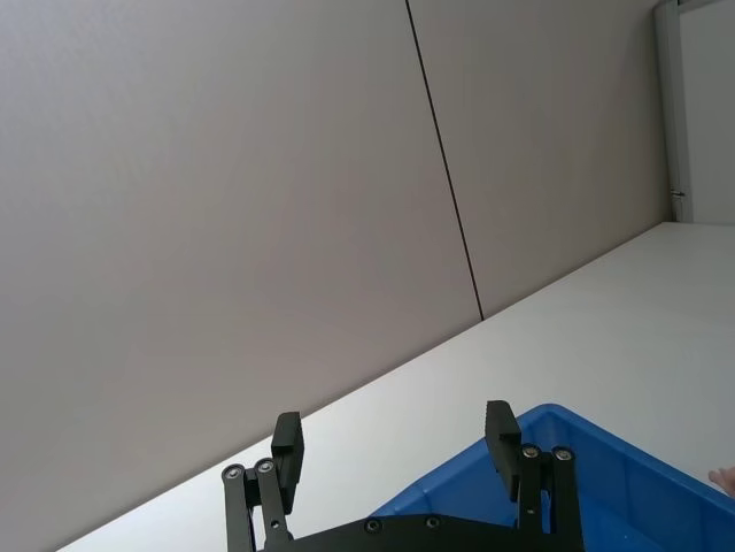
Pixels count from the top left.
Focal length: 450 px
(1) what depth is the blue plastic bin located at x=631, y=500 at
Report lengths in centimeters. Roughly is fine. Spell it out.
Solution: thirty centimetres
